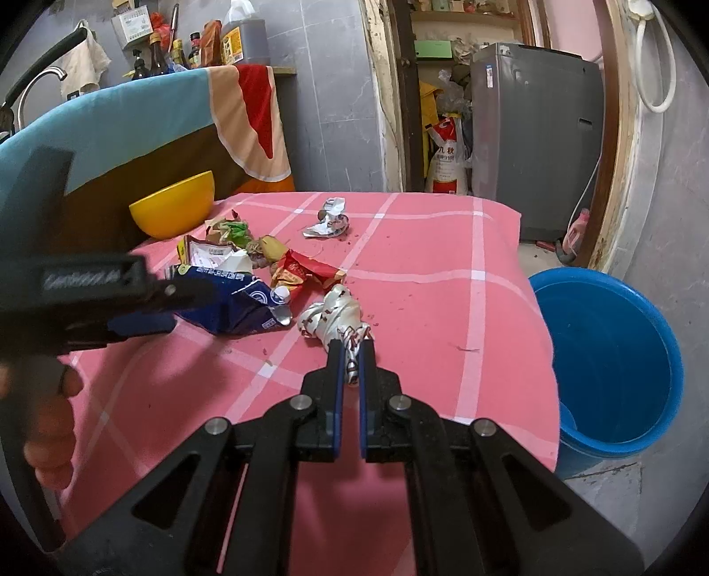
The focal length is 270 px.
Of the point at (367, 431) and the point at (402, 206), which has the smaller depth? Reply in plain English.
Weighing the point at (367, 431) against the point at (402, 206) for camera distance, the nearer is the point at (367, 431).
Tell me the distance between the camera and the point at (355, 97). (Unit: cm) Reply in plain English.
The point at (355, 97) sits 56.4 centimeters from the camera.
Estimate how far from the lens the point at (170, 151) is. (Unit: cm) Reply in plain English.
Measured from the camera, the point at (170, 151) is 32.8 centimeters away.
i need the depth for the point at (204, 301)
(Unit: cm) Reply in plain English.
The distance between the camera and the point at (204, 301) comes out to 13.7 centimeters.
